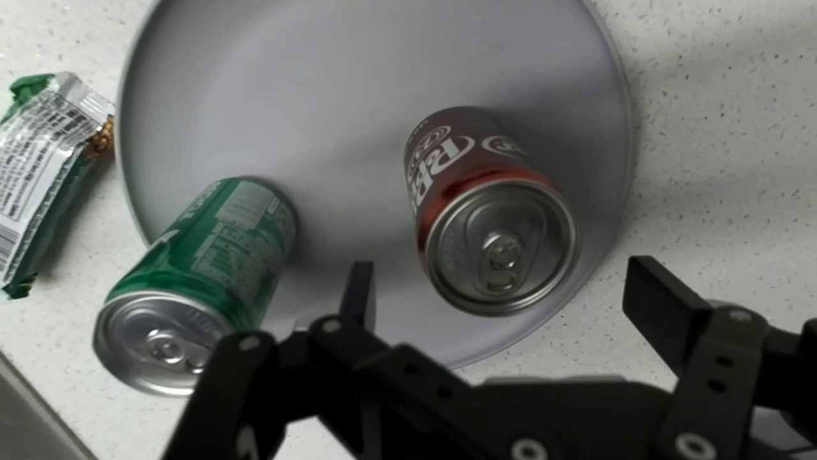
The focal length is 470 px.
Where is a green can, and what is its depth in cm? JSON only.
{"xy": [217, 249], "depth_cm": 18.9}
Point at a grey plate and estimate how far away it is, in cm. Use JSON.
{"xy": [320, 75], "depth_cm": 23.2}
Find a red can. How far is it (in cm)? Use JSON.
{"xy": [460, 166], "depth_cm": 16.6}
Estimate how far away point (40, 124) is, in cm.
22.1
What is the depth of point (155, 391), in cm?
18.4
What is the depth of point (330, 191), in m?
0.261
